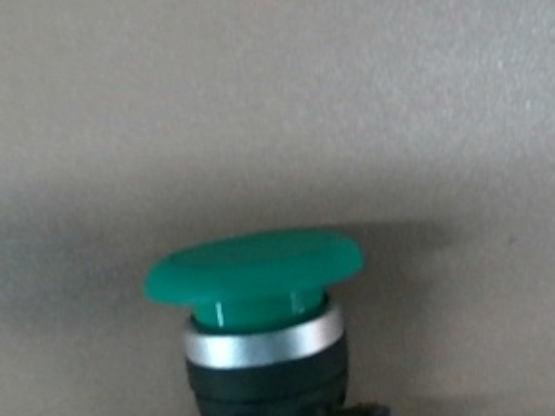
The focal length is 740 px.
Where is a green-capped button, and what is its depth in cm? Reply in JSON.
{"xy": [254, 283], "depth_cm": 12.1}
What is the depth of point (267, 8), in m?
0.146
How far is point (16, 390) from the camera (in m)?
0.154
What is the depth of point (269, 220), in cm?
15.0
